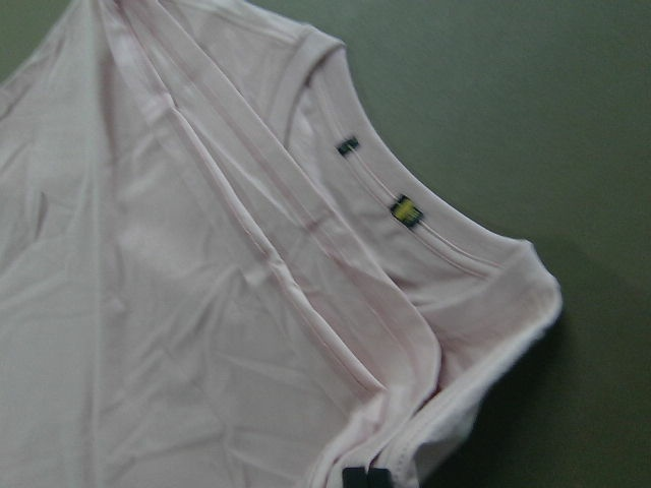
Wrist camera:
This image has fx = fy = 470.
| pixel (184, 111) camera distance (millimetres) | 304 |
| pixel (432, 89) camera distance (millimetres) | 258 |
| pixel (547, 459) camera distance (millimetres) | 231 |
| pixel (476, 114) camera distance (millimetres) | 250 |
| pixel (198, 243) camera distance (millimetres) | 296 |
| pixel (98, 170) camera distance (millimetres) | 322 |
